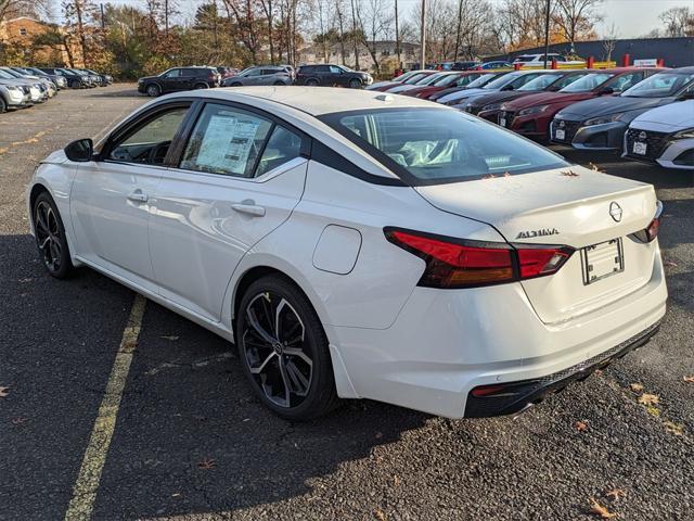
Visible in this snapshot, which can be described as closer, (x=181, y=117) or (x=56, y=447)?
(x=56, y=447)

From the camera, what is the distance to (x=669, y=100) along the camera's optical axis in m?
9.62

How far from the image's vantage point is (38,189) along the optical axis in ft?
16.7

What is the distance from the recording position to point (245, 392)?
335 centimetres

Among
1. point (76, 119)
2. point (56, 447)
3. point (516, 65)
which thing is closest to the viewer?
point (56, 447)

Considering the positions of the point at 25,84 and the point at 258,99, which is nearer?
the point at 258,99

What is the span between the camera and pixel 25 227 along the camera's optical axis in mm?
6801

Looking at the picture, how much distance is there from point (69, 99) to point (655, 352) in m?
32.6

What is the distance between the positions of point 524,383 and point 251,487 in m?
1.22

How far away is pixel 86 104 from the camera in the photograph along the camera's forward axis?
27.0 m

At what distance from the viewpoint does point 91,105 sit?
86.6 feet

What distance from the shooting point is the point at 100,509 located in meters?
2.43

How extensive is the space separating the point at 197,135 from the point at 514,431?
241 cm

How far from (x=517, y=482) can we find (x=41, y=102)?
27095 mm

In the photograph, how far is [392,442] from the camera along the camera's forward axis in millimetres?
2906

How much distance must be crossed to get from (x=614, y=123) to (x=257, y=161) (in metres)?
8.20

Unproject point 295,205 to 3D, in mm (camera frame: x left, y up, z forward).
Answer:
(238, 253, 2811)

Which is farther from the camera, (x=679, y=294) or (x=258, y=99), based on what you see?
(x=679, y=294)

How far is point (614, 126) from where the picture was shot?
9562 millimetres

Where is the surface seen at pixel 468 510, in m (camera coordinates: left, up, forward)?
(-0.49, -1.00, 2.44)

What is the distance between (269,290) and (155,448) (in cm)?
90

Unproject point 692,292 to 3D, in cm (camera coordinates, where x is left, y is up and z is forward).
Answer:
(-269, -25, 474)

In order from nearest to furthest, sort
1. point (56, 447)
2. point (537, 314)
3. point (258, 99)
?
point (537, 314) < point (56, 447) < point (258, 99)
